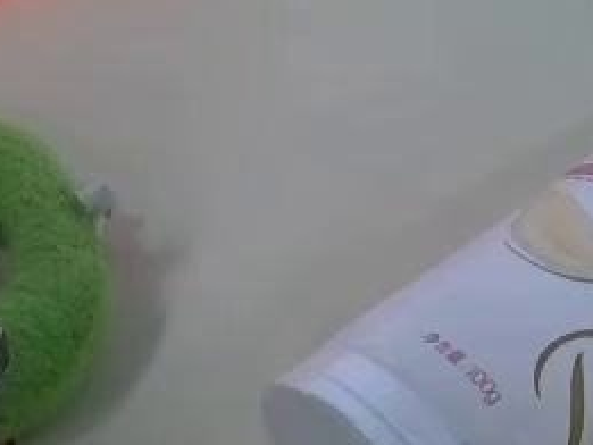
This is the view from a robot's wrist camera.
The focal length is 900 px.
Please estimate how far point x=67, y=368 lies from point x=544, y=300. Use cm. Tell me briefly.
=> As the crow flies, point x=67, y=368 to point x=544, y=300 is 8.9 cm.
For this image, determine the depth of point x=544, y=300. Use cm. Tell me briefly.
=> From the lens, point x=544, y=300 is about 17.2 cm away.
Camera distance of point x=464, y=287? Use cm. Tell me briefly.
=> The distance between the lens and point x=464, y=287 is 17.4 cm.
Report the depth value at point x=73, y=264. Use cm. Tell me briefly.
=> The distance between the lens and point x=73, y=264 is 16.4 cm.
